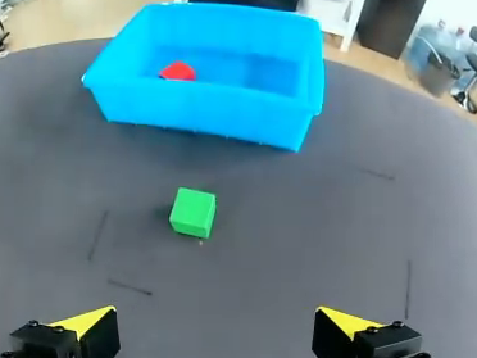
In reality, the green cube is 35 mm wide.
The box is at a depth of 237 mm.
